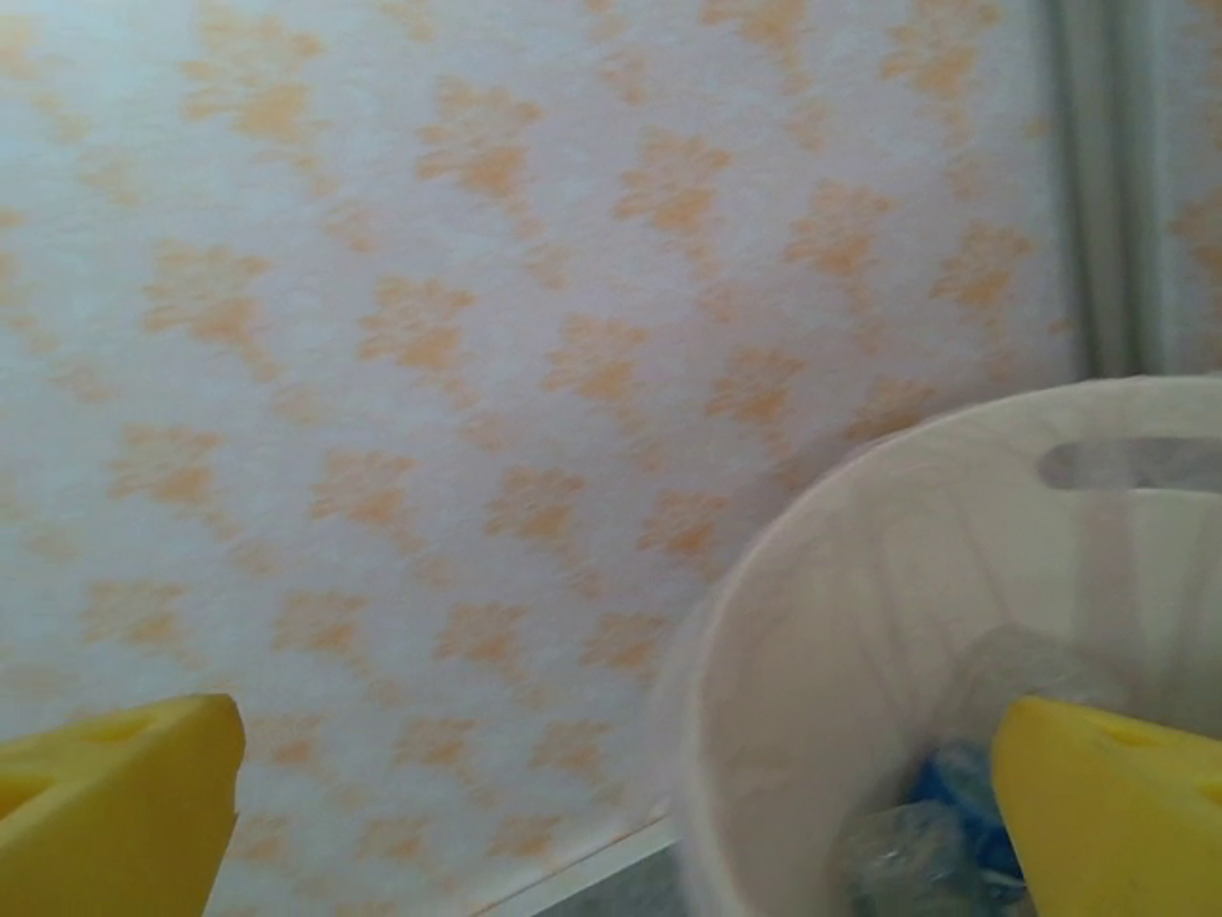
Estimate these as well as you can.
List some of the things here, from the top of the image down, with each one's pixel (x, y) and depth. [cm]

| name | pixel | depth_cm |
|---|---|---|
| white plastic trash bin | [800, 700] | 31.8 |
| blue plastic wrapper | [957, 776] | 36.1 |

